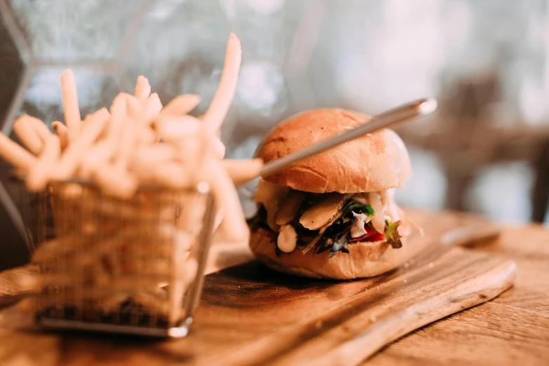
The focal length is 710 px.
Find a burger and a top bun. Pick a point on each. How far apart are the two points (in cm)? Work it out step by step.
Burger: pixel (331, 200), depth: about 48.0 cm
Top bun: pixel (339, 160), depth: about 46.6 cm
Gap across the image: about 2.7 cm
Depth gap = 48.0 - 46.6 = 1.4 cm
Straight-line distance = sqrt(gap across the image^2 + depth gap^2) = sqrt(2.7^2 + 1.4^2) = 3.0 cm
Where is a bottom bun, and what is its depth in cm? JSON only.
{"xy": [325, 265], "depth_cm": 47.3}
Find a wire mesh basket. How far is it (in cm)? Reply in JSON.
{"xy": [118, 256], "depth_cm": 36.3}
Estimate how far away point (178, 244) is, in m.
0.360
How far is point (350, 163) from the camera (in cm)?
46.6
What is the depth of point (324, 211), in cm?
47.3
